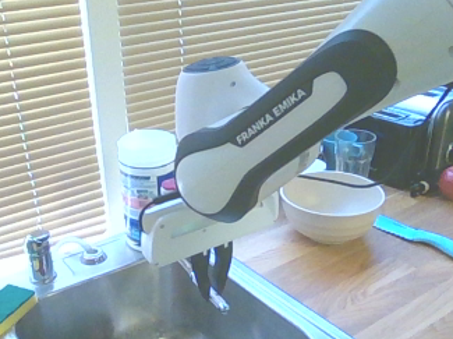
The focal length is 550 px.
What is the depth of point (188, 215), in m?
0.702
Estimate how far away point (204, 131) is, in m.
0.543
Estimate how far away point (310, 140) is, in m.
0.466
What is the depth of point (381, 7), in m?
0.422
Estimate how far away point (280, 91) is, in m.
0.467
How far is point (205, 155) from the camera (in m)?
0.533
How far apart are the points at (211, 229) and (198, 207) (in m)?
0.178
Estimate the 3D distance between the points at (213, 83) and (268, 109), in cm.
14.9
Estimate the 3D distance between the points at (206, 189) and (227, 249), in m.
0.254
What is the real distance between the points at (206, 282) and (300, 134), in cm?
37.4
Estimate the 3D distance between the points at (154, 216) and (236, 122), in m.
0.228
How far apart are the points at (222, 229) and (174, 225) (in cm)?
7.7
